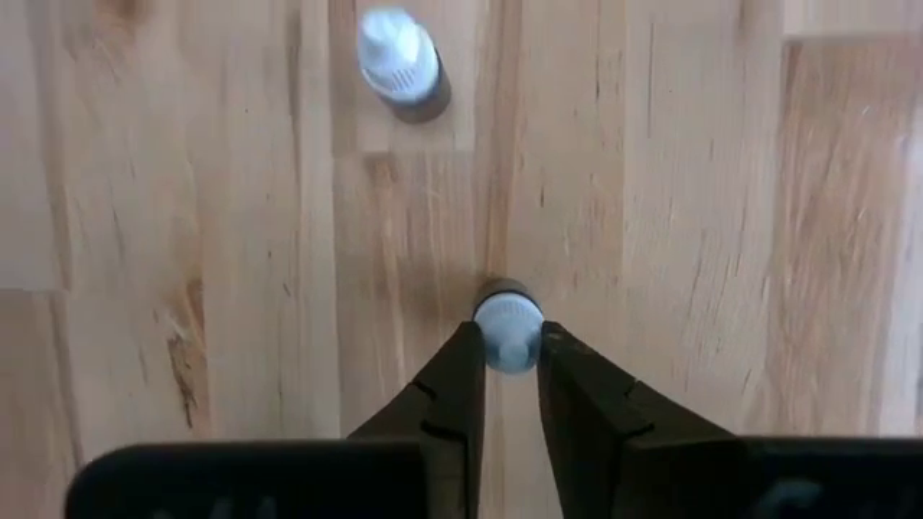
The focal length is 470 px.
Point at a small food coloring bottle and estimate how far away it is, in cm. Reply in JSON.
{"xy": [506, 327], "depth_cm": 10.5}
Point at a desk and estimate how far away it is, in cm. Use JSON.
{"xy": [692, 216], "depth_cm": 13.7}
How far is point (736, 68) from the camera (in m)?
0.133
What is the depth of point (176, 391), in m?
0.151
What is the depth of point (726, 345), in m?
0.140
